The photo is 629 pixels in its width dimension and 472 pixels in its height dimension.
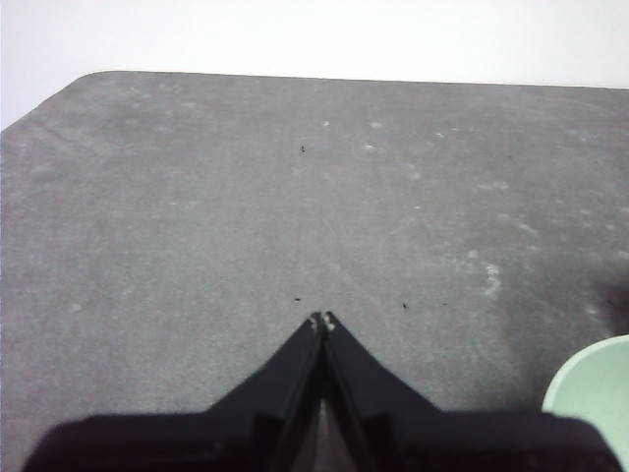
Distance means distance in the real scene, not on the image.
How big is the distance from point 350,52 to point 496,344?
22.71 inches

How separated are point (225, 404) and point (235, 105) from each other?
1.947 feet

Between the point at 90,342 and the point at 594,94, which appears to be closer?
the point at 90,342

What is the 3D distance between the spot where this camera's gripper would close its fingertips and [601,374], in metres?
0.139

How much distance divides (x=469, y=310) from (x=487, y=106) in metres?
0.453

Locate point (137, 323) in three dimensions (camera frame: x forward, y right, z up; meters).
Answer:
(0.288, -0.119, -0.056)

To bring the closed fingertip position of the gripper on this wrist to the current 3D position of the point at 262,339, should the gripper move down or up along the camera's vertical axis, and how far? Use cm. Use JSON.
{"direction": "down", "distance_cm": 3.8}

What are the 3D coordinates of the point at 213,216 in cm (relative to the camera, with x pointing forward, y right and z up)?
(39.2, -9.5, 1.8)

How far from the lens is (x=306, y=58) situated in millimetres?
729

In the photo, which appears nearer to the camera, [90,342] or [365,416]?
[365,416]

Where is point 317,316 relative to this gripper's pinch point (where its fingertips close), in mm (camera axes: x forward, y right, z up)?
(2, -1, 3)

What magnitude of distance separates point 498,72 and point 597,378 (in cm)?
67.5

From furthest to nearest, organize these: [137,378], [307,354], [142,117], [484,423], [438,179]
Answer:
[142,117]
[438,179]
[137,378]
[307,354]
[484,423]

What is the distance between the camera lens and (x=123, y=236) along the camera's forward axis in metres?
0.363

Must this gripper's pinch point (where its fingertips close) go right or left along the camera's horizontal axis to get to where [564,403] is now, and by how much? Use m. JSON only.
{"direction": "right", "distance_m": 0.098}

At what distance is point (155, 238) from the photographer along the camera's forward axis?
1.190ft

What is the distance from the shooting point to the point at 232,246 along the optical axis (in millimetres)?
359

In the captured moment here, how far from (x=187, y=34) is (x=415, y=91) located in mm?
368

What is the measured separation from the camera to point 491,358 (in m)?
0.278

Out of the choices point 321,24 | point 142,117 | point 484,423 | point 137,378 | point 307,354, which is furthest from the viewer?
point 321,24

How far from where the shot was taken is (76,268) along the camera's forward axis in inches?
12.95

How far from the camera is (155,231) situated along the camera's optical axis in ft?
1.215

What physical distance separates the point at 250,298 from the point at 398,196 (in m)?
0.196

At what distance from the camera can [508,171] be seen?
49.0cm

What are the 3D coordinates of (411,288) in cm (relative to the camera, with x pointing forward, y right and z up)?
(32.7, 6.5, -3.8)

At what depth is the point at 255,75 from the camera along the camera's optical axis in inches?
29.24

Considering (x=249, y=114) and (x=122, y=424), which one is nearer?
(x=122, y=424)
